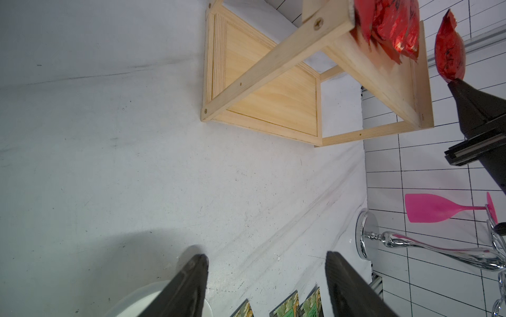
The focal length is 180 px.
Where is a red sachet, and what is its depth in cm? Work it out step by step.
Location: (450, 50)
Endpoints: (435, 47), (463, 44)
Span in the image = √((463 - 435)² + (47 - 44)²) = 28 px
Real span ≈ 3.5 cm
Depth = focal length × real span / span in the image = 180 × 3.5 / 28 = 22.5 cm
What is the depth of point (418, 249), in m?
0.591
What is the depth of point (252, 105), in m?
0.318
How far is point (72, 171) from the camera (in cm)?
18.2
